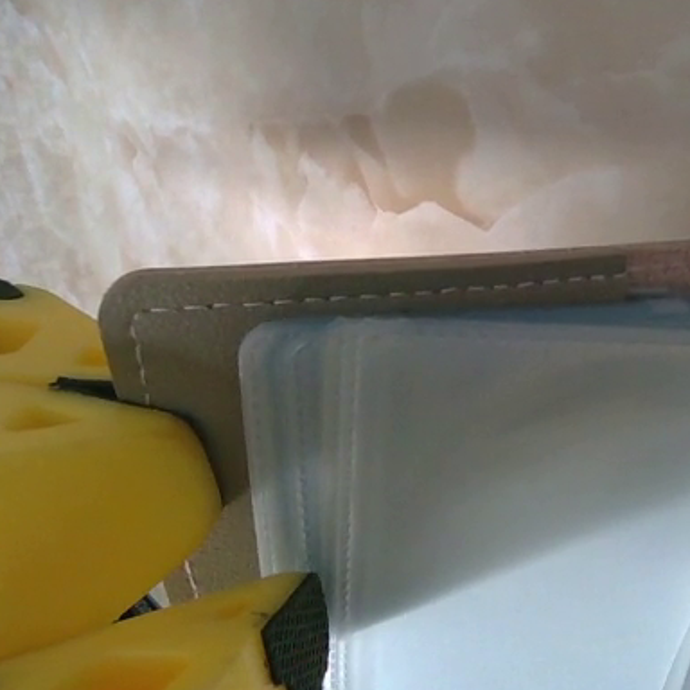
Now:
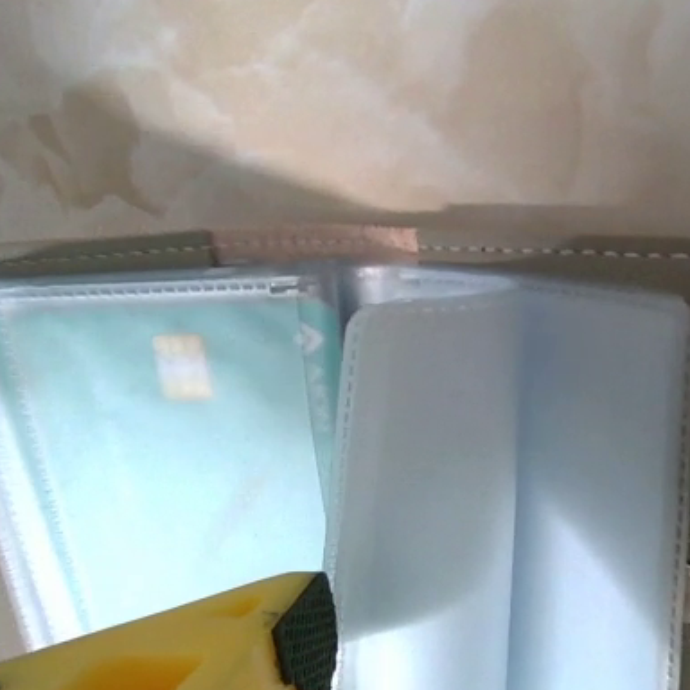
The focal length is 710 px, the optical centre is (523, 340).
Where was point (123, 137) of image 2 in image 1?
[453, 142]
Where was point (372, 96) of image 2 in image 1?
out of view
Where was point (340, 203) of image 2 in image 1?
out of view
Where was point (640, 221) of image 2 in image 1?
out of view
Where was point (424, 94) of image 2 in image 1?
out of view
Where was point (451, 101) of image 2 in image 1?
out of view
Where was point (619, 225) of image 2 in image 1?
out of view
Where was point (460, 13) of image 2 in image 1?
out of view
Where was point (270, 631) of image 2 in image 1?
on the gripper
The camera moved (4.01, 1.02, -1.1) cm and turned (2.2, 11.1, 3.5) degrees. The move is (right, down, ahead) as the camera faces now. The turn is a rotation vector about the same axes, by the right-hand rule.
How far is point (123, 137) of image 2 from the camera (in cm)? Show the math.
In image 1: (453, 142)
Lens distortion: small
Without the rotation = (453, 142) rotated by (-2.2, -11.1, -3.5) degrees = (299, 173)
Disparity in x = 299 - 123 = 176 px
Pixels from centre = 299 - 523 = -224 px
Depth = (focal length * move right - pixels from centre * move ahead) / disparity = (710 * 4.01 - (-224) * (-1.1)) / 176 = (2847.1 - 246.4) / 176 = 2600.7 / 176 = 14.8 cm
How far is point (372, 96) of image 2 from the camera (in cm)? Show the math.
In image 1: out of view, so can't triangulate
Estimated depth ~ 10.8 cm
